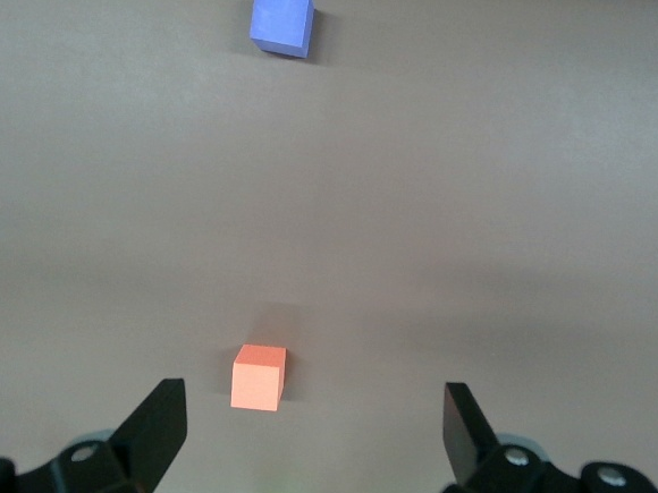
offset from gripper axis to the blue block at pixel (283,14) - 6 centimetres to the left, 26 centimetres up
TCP lateral offset to the orange block at pixel (258,373) - 10 centimetres to the left
camera range to the orange block at pixel (258,373) - 57 centimetres
the blue block at pixel (283,14) approach depth from the gripper tips - 35 centimetres
